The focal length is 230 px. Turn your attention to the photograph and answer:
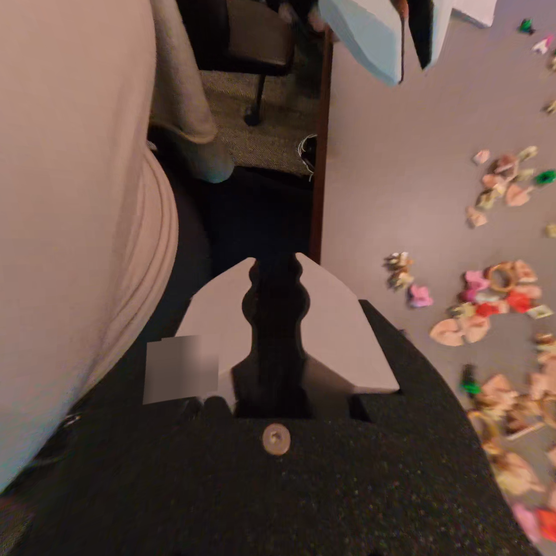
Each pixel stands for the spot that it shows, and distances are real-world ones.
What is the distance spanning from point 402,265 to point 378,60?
108mm

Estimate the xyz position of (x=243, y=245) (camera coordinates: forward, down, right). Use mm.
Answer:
(265, -37, -40)

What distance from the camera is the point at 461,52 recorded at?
0.658ft

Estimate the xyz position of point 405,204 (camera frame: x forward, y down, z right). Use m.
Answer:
(0.161, -0.051, 0.088)

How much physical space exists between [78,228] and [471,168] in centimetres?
24.5

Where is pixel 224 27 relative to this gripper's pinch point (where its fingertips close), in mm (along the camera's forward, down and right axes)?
(82, -231, -50)

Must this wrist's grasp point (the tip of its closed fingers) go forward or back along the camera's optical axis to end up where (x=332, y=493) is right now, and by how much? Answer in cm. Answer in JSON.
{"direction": "back", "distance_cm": 10.1}

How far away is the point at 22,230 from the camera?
7.5 centimetres

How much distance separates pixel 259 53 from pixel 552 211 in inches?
11.57

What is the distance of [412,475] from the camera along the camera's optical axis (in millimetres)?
44

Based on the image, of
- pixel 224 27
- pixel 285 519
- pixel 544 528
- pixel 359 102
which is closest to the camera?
pixel 285 519

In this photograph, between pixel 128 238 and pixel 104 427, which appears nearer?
pixel 104 427

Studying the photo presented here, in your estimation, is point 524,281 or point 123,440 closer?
point 123,440

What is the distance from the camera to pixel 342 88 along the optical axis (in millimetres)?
176

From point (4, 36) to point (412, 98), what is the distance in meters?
0.229

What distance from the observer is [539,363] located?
145mm

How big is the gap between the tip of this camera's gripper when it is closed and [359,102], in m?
0.141

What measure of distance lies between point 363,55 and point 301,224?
0.174 metres

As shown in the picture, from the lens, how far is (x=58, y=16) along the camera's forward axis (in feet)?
0.260

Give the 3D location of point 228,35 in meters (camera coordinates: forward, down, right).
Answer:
(0.231, -0.240, -0.049)

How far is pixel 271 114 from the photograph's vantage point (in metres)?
1.010

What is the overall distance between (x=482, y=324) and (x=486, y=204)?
0.087 m

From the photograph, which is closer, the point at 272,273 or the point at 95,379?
the point at 95,379

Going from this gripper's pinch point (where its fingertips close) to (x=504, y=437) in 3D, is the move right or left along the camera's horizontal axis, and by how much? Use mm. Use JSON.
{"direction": "right", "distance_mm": 129}

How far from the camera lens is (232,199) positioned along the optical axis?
0.275 metres

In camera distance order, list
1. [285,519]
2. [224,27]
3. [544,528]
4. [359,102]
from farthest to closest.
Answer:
1. [224,27]
2. [359,102]
3. [544,528]
4. [285,519]

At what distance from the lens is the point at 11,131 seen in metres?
0.070
